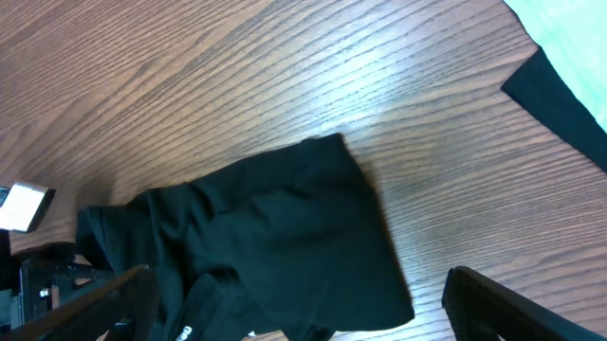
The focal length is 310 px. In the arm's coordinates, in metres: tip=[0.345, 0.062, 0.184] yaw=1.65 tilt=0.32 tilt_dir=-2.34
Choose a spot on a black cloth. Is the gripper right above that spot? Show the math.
Black cloth: at (258, 238)
Going straight down, the gripper lands at: (344, 174)
Gap right in the picture ~ -0.066 m
Gap up in the picture ~ -0.052 m
Picture right, in the arm's axes = (cos(yaw), sin(yaw)) = (cos(1.65), sin(1.65)) = (-0.079, 0.997)
Picture up, in the arm's axes = (-sin(yaw), cos(yaw)) = (-0.997, -0.079)
Move = gap right * picture right + gap up * picture up = -0.066 * (-0.079, 0.997) + (-0.052) * (-0.997, -0.079) = (0.057, -0.062) m
Goal = tip + move = (0.345, 0.062) + (0.057, -0.062) = (0.402, 0.000) m
Length of the move = sqrt(0.057**2 + (-0.062)**2) = 0.084 m
Lined up (within 0.02 m)? 0.084 >= 0.02, so no
